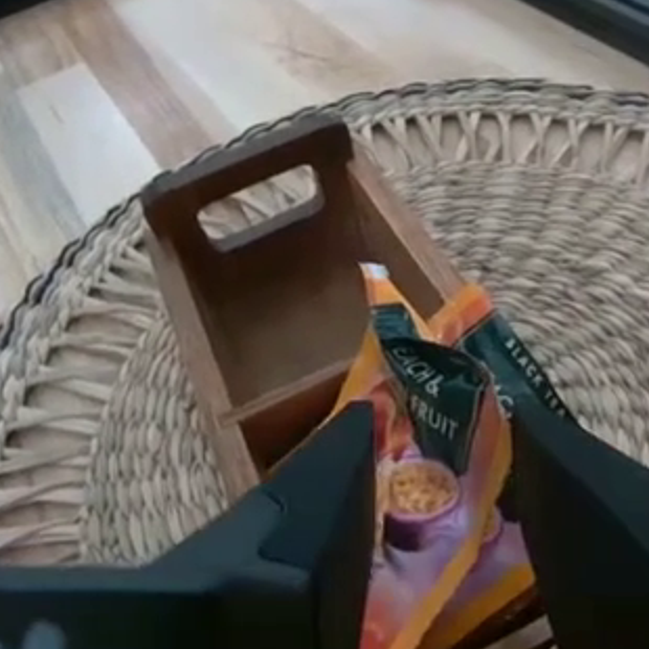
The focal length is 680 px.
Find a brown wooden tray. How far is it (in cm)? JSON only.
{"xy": [256, 294], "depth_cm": 24.8}
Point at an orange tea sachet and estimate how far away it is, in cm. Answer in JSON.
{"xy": [426, 430], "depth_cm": 12.6}
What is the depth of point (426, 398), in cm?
12.6
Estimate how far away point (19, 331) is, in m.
0.269
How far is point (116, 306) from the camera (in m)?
0.271
